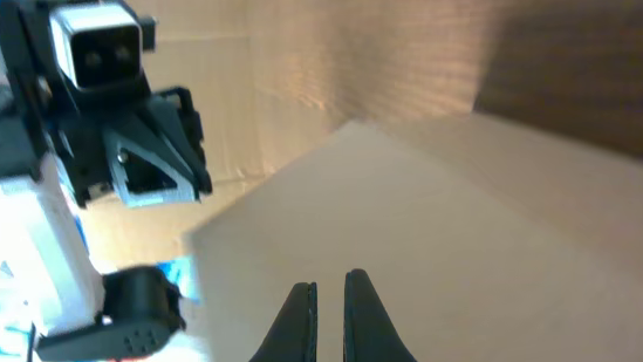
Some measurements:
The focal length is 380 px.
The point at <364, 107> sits 44 centimeters from the camera.
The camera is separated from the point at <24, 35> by 26 centimeters.
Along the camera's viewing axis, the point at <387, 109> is 40 centimeters out.
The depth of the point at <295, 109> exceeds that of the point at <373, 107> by 27 centimeters.
